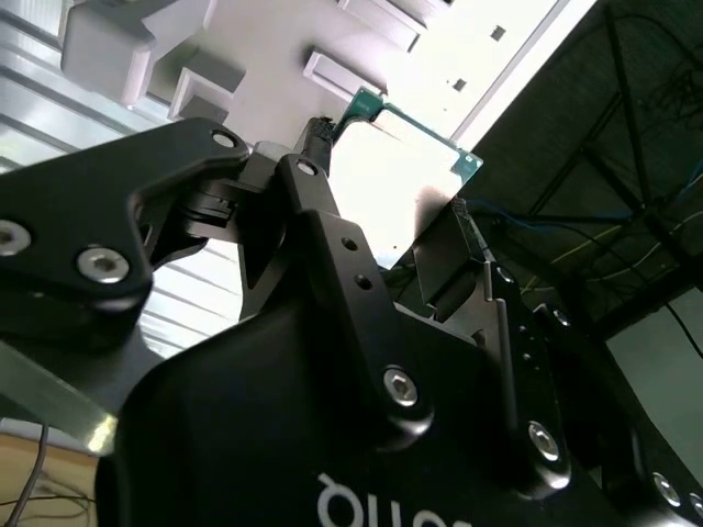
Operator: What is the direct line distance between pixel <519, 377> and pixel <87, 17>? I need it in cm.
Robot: Around 18.5 cm
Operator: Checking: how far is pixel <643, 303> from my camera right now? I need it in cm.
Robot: Around 113.5 cm
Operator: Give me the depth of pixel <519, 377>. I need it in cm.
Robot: Around 8.6 cm
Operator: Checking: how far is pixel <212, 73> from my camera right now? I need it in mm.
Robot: Around 277 mm
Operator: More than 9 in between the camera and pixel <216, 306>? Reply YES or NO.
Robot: YES
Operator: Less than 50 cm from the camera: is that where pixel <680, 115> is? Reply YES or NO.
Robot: NO
